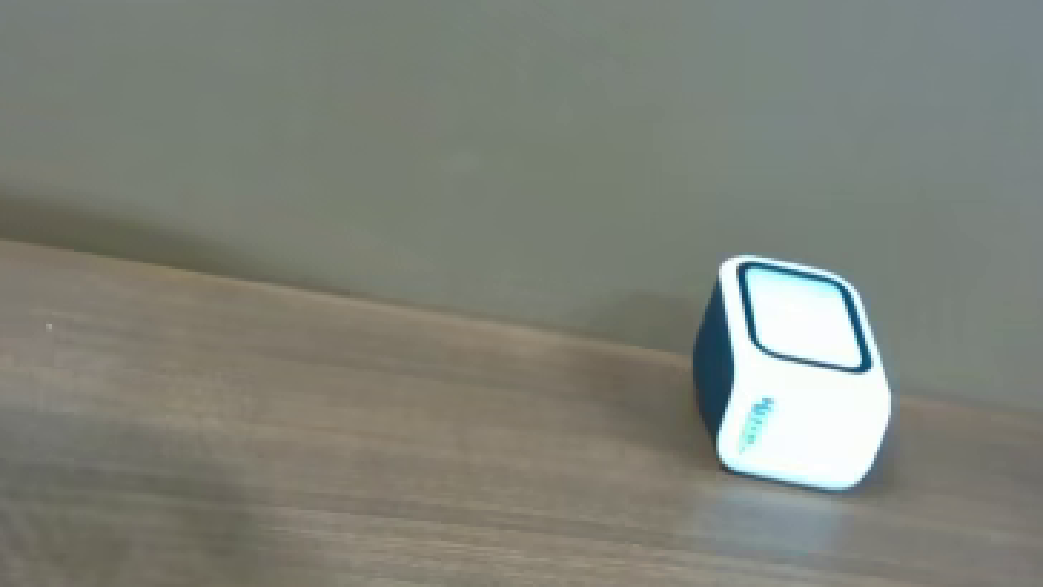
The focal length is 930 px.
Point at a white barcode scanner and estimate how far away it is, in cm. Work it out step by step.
Position in the image: (795, 399)
Edges: (694, 354), (890, 393)
Apparent size = sqrt((890 - 694)^2 + (393 - 354)^2) = 200 px
Real size ≈ 11.4 cm
Depth = focal length * real size / apparent size = 930 * 11.4 / 200 = 53.0 cm
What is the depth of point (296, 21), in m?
0.538
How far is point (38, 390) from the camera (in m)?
0.456
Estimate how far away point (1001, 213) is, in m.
0.599
